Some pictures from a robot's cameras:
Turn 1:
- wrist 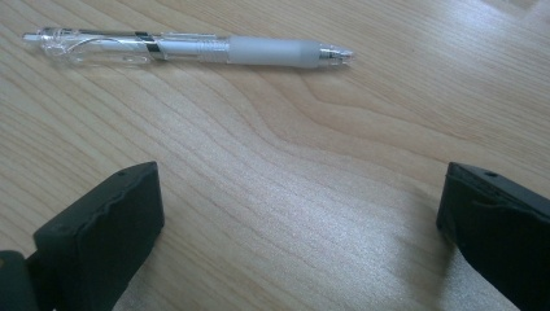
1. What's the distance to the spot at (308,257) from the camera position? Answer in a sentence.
From the look of it, the spot at (308,257) is 93 mm from the camera.
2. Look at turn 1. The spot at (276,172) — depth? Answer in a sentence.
The spot at (276,172) lies at roughly 105 mm from the camera.
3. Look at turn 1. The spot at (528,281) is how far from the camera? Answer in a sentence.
Looking through the camera, the spot at (528,281) is about 60 mm away.
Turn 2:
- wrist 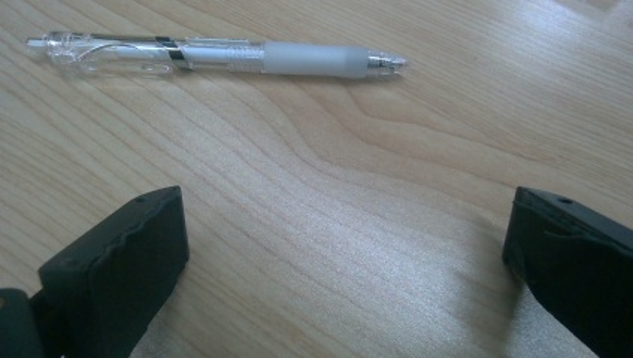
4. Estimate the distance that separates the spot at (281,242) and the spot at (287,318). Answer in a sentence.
The direct distance between the spot at (281,242) and the spot at (287,318) works out to 22 mm.
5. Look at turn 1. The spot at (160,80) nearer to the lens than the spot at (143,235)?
Nope.
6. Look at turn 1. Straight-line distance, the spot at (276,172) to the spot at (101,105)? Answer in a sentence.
Measured point to point, the spot at (276,172) and the spot at (101,105) are 81 mm apart.
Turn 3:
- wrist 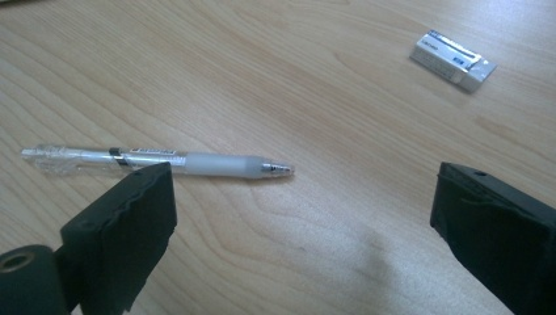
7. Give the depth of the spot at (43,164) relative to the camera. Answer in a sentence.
The camera sees the spot at (43,164) at a depth of 153 mm.
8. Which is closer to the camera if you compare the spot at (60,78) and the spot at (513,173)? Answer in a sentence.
Looking at the spot at (60,78) and the spot at (513,173), what sits nearer the lens is the spot at (513,173).
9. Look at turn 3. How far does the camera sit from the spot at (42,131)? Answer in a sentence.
In camera coordinates, the spot at (42,131) has a depth of 169 mm.
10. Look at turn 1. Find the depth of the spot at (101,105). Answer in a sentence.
The spot at (101,105) appears at a camera distance of 119 mm.
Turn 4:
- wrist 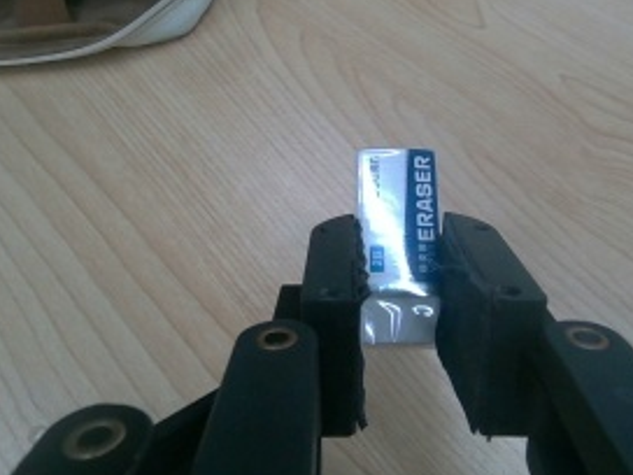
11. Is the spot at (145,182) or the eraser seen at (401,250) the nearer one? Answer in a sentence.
Of the spot at (145,182) and the eraser seen at (401,250), the lower depth value goes to the eraser seen at (401,250).
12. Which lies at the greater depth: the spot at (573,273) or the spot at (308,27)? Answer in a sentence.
For the spot at (573,273) versus the spot at (308,27), the deeper object is the spot at (308,27).
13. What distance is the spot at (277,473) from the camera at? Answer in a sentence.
The range from the camera to the spot at (277,473) is 50 mm.
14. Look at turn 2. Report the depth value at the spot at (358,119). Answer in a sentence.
From the look of it, the spot at (358,119) is 119 mm from the camera.
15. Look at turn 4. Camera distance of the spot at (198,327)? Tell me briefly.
The depth of the spot at (198,327) is 163 mm.
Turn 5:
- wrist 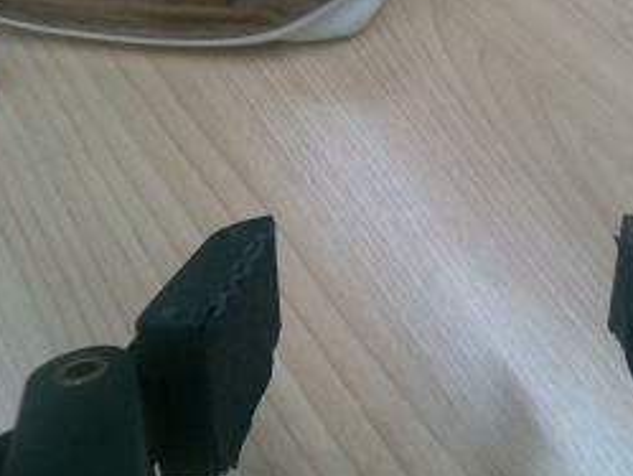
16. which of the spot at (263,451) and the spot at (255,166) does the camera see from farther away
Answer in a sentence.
Measured from the camera, the farther of the spot at (263,451) and the spot at (255,166) is the spot at (255,166).
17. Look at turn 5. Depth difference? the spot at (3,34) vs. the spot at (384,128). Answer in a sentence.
The spot at (3,34) is more remote from the camera than the spot at (384,128) by 53 mm.
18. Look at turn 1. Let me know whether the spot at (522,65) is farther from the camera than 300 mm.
Nope.
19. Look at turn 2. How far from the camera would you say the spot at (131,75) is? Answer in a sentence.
Measured from the camera, the spot at (131,75) is 129 mm away.
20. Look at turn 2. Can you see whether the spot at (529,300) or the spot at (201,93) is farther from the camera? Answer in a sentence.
From the camera's viewpoint, the farther of the spot at (529,300) and the spot at (201,93) is the spot at (201,93).
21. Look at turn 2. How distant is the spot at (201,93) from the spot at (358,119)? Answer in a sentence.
In the real scene, the spot at (358,119) and the spot at (201,93) are separated by 62 mm, point to point.
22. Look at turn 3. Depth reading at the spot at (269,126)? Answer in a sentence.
The camera is separated from the spot at (269,126) by 163 mm.
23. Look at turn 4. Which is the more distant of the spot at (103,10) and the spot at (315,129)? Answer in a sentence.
Between the spot at (103,10) and the spot at (315,129), the more distant from the lens is the spot at (103,10).
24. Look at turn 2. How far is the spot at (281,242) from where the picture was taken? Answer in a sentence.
From the look of it, the spot at (281,242) is 99 mm from the camera.
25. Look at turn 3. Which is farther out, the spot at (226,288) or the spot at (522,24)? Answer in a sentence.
Of the spot at (226,288) and the spot at (522,24), the one with the larger depth is the spot at (522,24).
